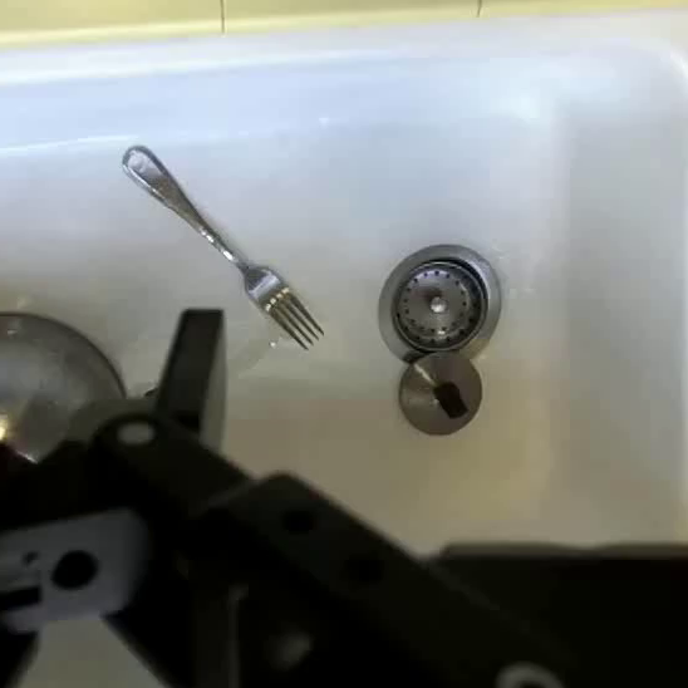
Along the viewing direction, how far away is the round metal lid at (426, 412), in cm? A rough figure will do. 81 centimetres
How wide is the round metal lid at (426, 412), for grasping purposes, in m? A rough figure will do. 0.07 metres
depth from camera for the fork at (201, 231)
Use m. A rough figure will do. 0.73 metres
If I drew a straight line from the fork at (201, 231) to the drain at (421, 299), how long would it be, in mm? 200 millimetres
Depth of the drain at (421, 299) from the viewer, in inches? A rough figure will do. 31 inches
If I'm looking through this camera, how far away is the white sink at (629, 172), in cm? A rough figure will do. 72 centimetres
